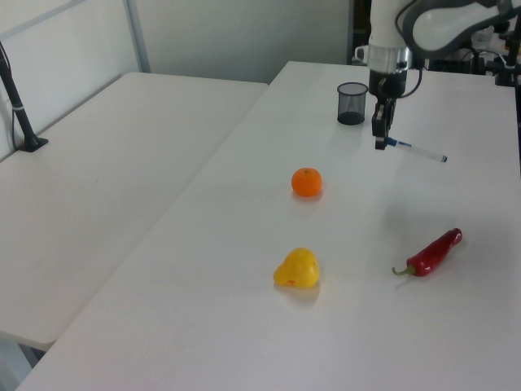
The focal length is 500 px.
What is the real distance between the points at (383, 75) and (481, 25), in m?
0.229
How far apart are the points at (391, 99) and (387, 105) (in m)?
0.041
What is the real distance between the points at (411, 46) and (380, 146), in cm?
26.6
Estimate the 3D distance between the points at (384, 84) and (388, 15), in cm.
13.5
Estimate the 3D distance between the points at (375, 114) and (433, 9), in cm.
27.5
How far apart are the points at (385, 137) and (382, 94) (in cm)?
10.6
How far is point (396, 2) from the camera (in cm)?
91.0
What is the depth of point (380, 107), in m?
1.024
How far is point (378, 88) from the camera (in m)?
1.009
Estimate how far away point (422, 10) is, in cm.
83.0
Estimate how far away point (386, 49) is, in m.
0.956
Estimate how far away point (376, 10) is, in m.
0.936
